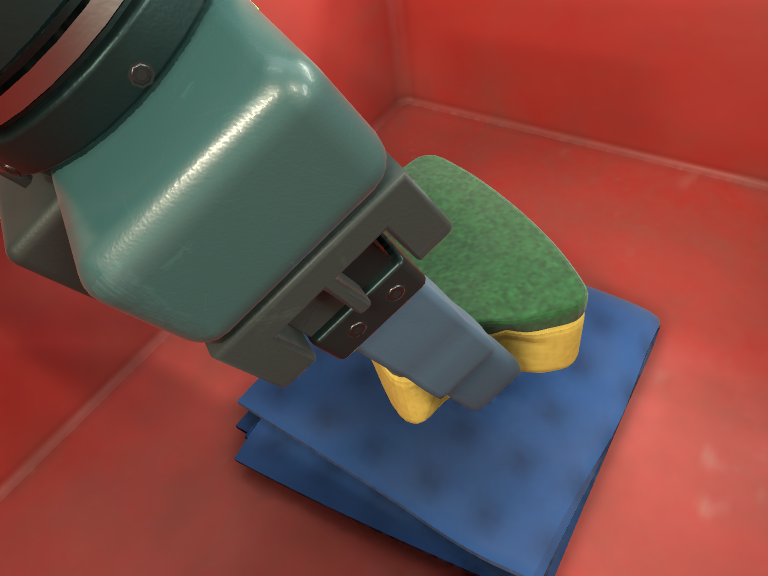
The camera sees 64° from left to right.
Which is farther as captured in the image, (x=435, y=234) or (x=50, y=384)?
(x=50, y=384)

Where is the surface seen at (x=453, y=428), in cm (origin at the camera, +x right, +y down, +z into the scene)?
(2.6, 5.3, 23.5)

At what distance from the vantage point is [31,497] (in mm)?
249

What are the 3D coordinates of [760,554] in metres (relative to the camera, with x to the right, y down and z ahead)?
(0.124, 0.088, 0.205)

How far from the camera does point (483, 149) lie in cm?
37.0

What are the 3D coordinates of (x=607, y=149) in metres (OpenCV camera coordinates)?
(0.128, -0.079, 0.356)

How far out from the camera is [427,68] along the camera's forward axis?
0.390 metres

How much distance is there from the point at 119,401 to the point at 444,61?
26.5 centimetres

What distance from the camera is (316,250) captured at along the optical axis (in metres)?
0.105

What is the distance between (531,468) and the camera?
22.0cm

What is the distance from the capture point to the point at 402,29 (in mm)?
379

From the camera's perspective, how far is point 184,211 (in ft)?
0.284

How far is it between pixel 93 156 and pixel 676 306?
0.252 m

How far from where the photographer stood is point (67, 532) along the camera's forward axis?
0.237 m

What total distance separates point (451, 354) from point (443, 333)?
10mm

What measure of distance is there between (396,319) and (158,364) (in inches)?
7.45

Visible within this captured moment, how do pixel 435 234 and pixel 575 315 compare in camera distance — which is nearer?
pixel 435 234

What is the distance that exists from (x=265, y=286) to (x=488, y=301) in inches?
3.79

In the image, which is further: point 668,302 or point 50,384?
point 668,302

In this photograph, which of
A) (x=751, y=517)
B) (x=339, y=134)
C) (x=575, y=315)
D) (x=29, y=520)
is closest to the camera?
(x=339, y=134)

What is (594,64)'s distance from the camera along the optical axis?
32.9 centimetres

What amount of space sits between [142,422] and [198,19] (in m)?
0.209

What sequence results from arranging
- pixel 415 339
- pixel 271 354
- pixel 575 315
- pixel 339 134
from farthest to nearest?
pixel 575 315 > pixel 415 339 > pixel 271 354 > pixel 339 134
